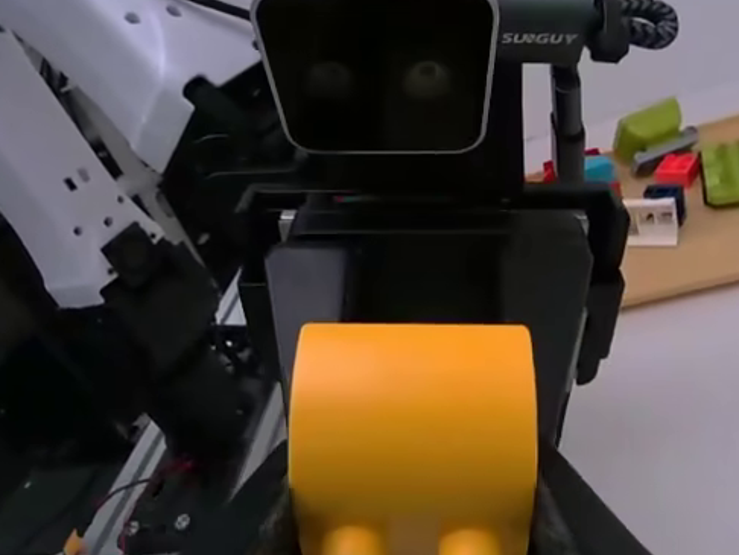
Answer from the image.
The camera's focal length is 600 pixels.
Is it the surface at column 551, row 307 or the surface at column 0, row 192 that's farther from the camera? Probably the surface at column 0, row 192.
Out of the surface at column 338, row 151 and the surface at column 164, row 443, which is closer in? The surface at column 338, row 151 is the nearer one.
how far between the surface at column 449, row 85 and the surface at column 403, row 554
(in m) 0.079 m
